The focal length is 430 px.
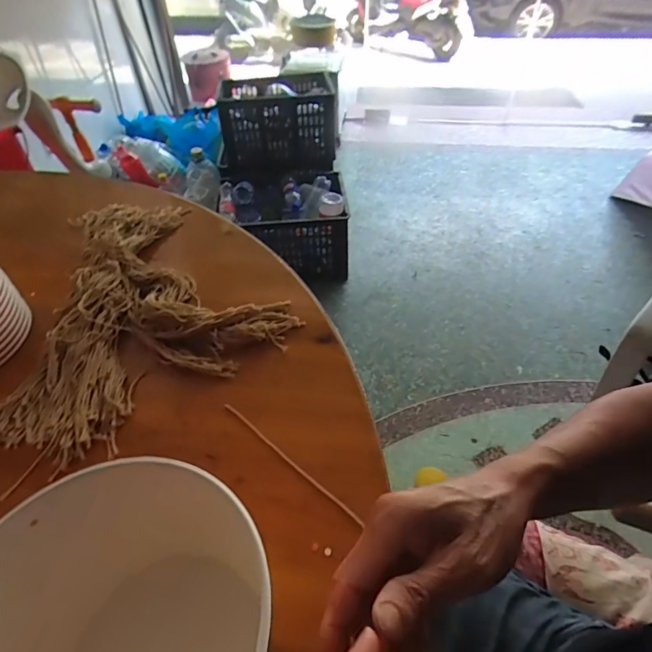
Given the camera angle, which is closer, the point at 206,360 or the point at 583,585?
the point at 206,360

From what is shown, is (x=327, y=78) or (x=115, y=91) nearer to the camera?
(x=327, y=78)

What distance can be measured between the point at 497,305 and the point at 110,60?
2106 millimetres

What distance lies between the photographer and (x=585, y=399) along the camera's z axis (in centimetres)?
133.1

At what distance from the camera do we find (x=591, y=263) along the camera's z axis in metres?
1.777

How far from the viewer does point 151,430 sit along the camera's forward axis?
1.387 ft

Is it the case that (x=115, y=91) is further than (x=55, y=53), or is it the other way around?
(x=115, y=91)

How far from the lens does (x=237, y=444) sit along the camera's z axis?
0.410 m

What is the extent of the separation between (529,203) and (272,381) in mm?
2111

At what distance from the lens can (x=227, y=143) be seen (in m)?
1.596

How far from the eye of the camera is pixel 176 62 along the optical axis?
221.4 cm

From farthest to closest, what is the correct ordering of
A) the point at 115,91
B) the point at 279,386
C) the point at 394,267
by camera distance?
the point at 115,91 > the point at 394,267 > the point at 279,386

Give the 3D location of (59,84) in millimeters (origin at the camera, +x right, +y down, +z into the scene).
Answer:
(-1304, -1184, 2109)

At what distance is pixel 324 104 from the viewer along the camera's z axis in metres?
1.541

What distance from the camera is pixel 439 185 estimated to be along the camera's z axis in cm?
223.8

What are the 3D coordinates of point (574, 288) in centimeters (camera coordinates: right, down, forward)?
(97.2, -14.5, 168.6)

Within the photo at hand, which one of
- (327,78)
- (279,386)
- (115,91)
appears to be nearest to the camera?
(279,386)

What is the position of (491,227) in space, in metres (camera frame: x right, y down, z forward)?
(0.771, -0.459, 2.008)

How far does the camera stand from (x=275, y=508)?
1.202 ft

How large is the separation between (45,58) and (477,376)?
2.352 m

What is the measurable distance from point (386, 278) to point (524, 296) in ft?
1.770

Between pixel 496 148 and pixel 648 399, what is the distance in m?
2.568

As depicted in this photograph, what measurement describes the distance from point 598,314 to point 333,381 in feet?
4.836
